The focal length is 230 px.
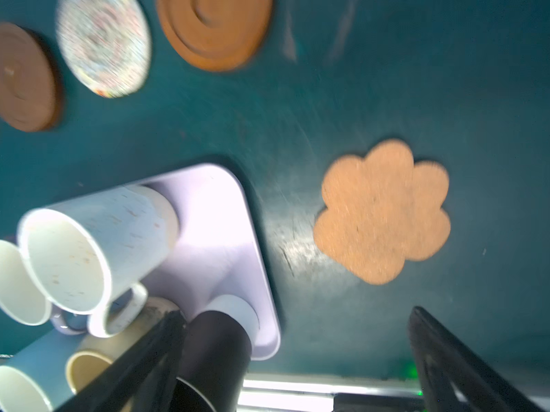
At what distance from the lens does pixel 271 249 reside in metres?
0.26

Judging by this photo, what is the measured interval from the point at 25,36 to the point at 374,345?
19.32 inches

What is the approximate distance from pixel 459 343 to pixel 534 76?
204mm

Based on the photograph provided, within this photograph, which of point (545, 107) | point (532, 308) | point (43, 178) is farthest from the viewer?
point (43, 178)

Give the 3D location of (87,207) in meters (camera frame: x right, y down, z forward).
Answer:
(-0.152, 0.000, 0.201)

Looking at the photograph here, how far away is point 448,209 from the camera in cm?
19.4

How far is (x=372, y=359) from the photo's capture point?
0.26 metres

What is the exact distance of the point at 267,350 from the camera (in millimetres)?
288

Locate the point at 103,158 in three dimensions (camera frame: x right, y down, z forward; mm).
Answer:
(-203, -55, 289)

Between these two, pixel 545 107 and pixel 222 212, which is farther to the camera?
pixel 222 212

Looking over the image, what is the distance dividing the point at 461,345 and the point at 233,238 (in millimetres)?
219

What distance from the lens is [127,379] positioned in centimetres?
6.6

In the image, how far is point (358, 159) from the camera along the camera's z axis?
7.91 inches

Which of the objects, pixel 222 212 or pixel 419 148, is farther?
pixel 222 212

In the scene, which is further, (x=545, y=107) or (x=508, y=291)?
(x=508, y=291)

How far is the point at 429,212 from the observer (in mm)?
196

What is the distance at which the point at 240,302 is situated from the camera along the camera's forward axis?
0.28 metres

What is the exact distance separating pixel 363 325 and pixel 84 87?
0.40 metres

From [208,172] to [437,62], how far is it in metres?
0.22

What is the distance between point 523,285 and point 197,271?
32.5cm

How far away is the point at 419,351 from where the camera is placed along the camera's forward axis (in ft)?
0.27

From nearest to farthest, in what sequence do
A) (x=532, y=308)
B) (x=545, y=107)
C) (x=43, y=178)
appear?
(x=545, y=107) → (x=532, y=308) → (x=43, y=178)

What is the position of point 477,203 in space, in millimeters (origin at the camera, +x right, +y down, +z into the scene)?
(173, -2, 186)
